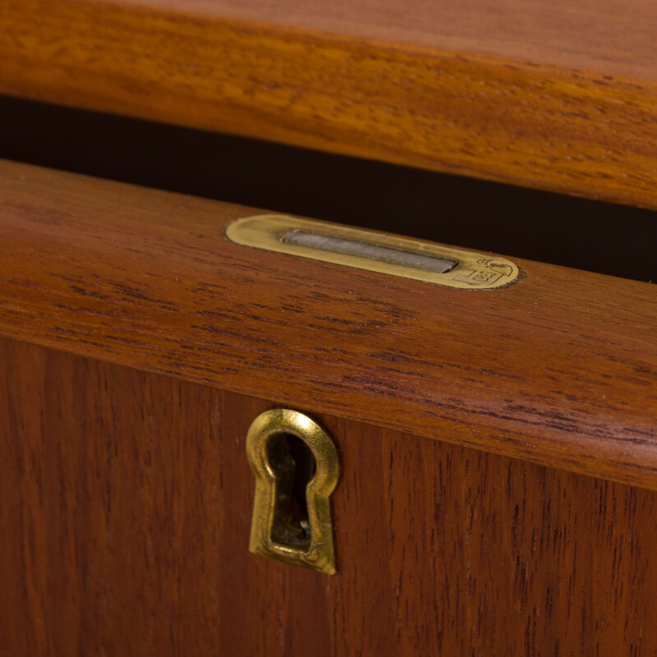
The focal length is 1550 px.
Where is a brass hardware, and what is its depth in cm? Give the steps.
Location: (374, 251)
Endpoints: (228, 227), (516, 276)
Apparent span = sqrt((516 - 228)^2 + (276 - 227)^2) = 292 px
Real span: about 4.1 cm
Distance = focal length * real span / apparent span = 1550 * 4.1 / 292 = 21.8 cm
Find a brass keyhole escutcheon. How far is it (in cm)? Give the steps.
Location: (292, 489)
Endpoints: (282, 408), (300, 564)
Apparent span = sqrt((300 - 282)^2 + (564 - 408)^2) = 157 px
Real span: about 2.2 cm
Distance = focal length * real span / apparent span = 1550 * 2.2 / 157 = 21.7 cm
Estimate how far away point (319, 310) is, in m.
0.203
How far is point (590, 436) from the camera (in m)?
0.185
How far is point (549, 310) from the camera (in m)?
0.204
